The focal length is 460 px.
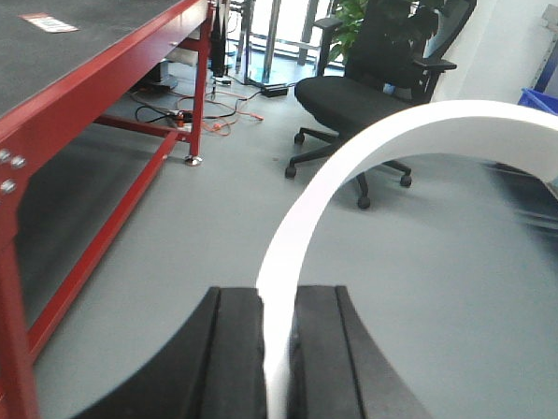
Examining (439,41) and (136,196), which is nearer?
(136,196)

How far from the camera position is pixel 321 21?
7.439 feet

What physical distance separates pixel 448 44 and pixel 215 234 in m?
1.492

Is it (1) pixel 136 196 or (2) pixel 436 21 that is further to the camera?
(2) pixel 436 21

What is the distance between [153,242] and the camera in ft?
5.666

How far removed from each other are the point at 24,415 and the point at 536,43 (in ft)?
9.338

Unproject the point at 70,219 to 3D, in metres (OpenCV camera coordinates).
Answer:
(-0.776, 0.036, 1.709)

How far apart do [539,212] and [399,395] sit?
2.690m

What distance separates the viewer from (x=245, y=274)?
1665mm

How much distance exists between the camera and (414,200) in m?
2.311

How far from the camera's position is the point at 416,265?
1.892 m

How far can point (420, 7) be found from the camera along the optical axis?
233.0 cm

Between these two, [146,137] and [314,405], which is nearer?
[314,405]

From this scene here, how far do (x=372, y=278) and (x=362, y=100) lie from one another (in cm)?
88.1

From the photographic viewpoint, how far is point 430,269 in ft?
6.178

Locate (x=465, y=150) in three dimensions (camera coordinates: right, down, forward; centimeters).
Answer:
(7.0, -2.2, 17.5)

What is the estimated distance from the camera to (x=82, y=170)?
197.9 centimetres

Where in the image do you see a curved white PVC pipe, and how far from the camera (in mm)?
(420,130), 145 mm
